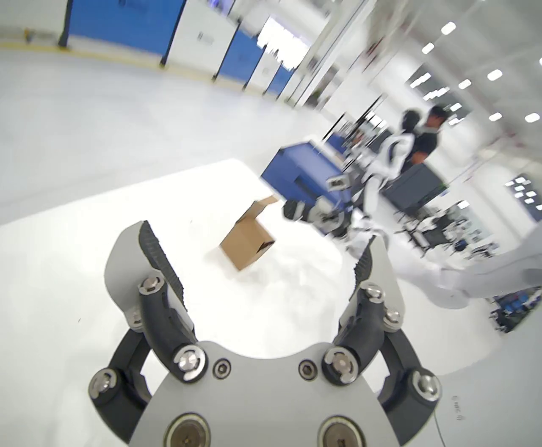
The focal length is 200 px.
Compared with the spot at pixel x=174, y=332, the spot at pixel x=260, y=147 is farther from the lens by 3.04 meters.
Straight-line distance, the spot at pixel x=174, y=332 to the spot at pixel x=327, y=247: 0.79 meters.
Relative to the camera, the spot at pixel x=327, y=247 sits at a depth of 0.80 meters.
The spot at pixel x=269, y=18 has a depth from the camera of 4.36 meters.
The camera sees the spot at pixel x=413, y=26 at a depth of 4.53 meters.
